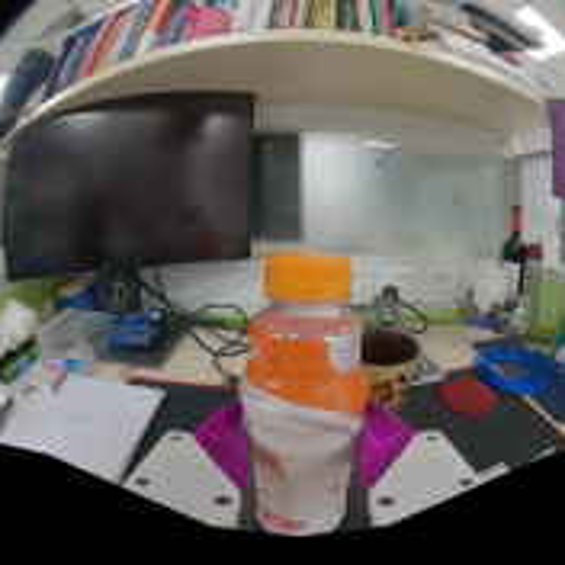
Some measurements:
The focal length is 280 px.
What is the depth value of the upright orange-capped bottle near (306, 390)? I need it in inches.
Somewhere near 3.7 in.
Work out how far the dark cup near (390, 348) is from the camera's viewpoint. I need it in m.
I'd say 0.288 m.
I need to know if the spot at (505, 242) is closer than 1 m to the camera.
Yes
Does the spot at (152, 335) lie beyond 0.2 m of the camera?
Yes
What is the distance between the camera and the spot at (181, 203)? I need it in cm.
It's about 45.3 cm away.
